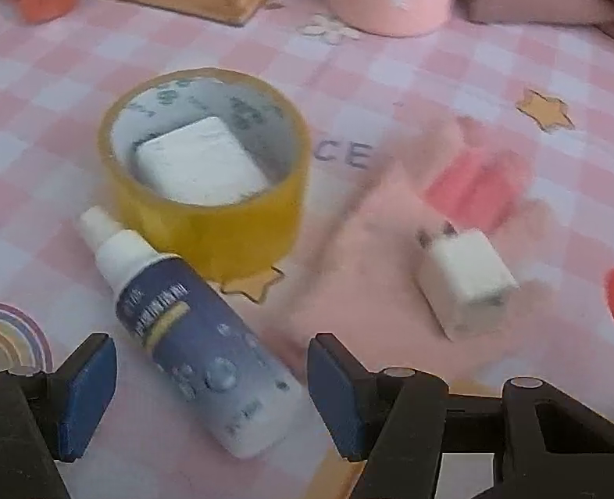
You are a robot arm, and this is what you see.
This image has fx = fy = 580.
> How far away does pixel (238, 330) sit from the point where this was shot? Give it in inches. Return JSON.
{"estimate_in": 7.4}
> For the log: distance between pixel (463, 484) and pixel (227, 236)? Give it in inches. Return JSON.
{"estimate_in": 4.9}
> quick q: pixel (2, 126) under 6 in from the cam? Return JSON.
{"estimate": false}
> Camera distance of pixel (430, 404)? Give it in inches. Return JSON.
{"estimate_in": 3.4}
> Could you check if pixel (463, 484) is closer to the camera than 14 in? Return JSON.
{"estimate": true}
